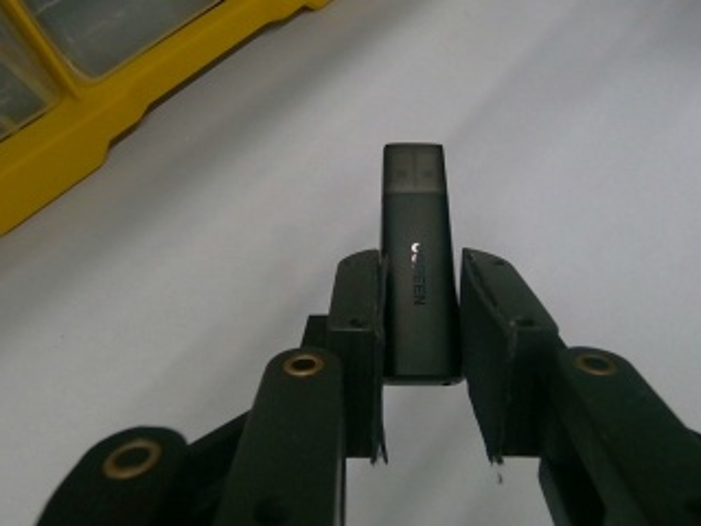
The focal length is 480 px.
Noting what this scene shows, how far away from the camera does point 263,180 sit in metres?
0.206

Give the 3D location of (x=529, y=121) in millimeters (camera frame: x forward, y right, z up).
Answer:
(215, 83, 65)

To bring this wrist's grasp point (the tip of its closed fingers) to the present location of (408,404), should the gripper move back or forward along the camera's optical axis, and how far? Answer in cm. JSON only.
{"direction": "forward", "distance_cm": 4.3}

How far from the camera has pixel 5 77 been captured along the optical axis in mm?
178

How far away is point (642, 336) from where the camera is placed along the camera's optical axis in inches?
6.41

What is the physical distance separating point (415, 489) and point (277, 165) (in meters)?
0.140

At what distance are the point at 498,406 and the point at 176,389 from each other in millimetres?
122

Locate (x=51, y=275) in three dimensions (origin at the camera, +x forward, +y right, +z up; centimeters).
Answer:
(18.8, -11.5, -0.5)

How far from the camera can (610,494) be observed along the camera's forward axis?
5.2 centimetres

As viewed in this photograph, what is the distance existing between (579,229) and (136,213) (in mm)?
180

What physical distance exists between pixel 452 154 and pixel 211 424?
0.144 metres

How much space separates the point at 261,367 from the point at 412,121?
0.129 meters

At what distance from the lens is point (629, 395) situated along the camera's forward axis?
0.202ft

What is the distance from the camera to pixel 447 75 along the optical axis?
0.763ft

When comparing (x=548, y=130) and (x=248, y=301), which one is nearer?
(x=248, y=301)

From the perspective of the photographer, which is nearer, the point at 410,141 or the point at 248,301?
the point at 248,301

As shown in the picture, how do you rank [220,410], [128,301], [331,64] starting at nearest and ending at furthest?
[220,410] → [128,301] → [331,64]

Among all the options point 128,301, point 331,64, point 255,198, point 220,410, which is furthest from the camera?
point 331,64

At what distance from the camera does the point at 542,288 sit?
17.4cm

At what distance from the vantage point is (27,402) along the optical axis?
16.3cm

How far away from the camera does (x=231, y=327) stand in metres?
0.173

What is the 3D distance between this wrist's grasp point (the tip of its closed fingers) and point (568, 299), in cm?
8.8

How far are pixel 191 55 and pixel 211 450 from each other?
0.204 m

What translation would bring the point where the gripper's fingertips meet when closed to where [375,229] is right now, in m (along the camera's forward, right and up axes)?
(0.078, -0.004, 0.021)

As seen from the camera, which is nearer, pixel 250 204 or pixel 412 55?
pixel 250 204

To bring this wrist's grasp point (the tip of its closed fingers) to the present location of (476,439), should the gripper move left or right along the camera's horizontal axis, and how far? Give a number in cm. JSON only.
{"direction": "right", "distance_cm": 2.6}

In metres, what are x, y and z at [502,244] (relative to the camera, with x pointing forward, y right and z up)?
(0.184, 0.060, 0.007)
